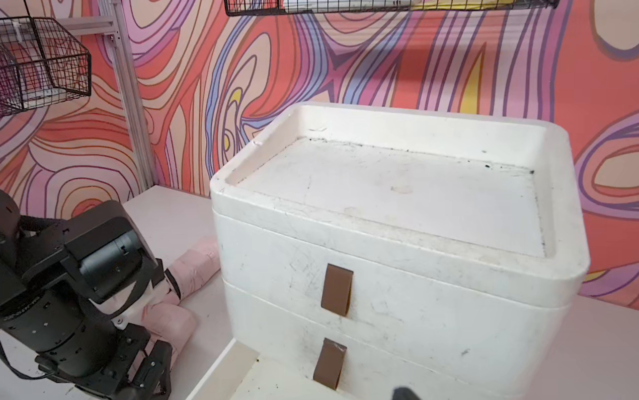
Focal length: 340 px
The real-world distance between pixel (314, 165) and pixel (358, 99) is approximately 0.321m.
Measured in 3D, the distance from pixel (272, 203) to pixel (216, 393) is 0.228m.
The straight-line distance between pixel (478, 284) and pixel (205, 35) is 0.695m.
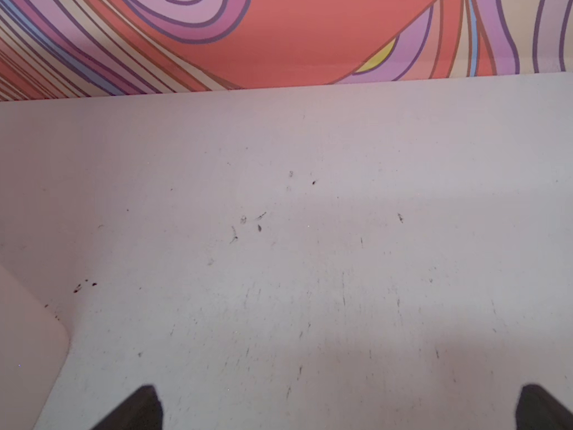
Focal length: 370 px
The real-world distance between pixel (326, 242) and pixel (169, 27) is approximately 0.300m.
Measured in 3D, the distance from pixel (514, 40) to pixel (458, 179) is 0.209m.
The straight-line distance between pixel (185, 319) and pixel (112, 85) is 0.339m.
